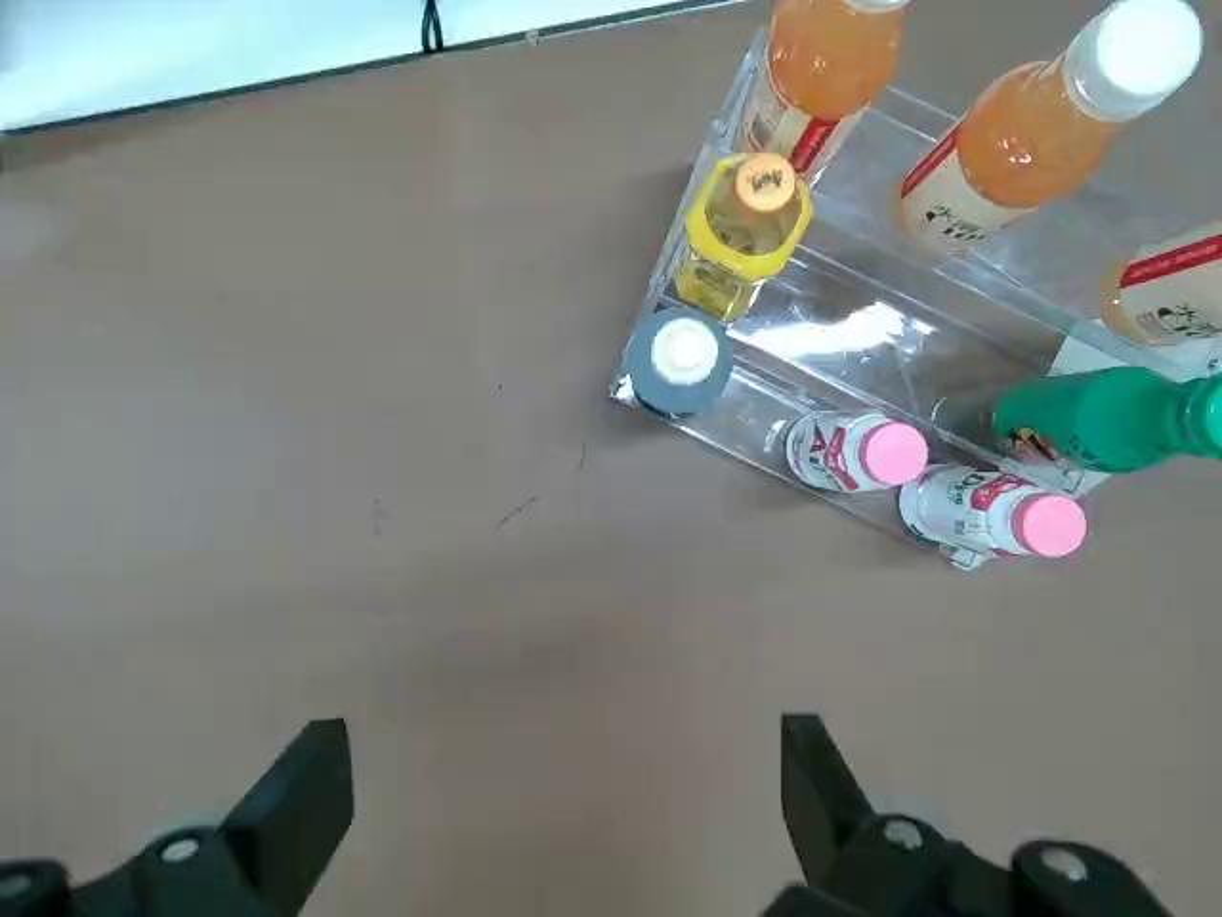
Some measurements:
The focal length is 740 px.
To reach the green bottle at (1121, 419) starting at the orange cap at (766, 182), which would be the wrong way to move in the image, right or left? Answer: left
From the camera's viewpoint, would 'go right of the orange cap at (766, 182)' be a good hint for finding the green bottle at (1121, 419)? Answer: yes
With image rows numbered from the top starting at zero, is the row number of the green bottle at (1121, 419) smaller than that of the small yellow bottle at (749, 218)? Answer: no
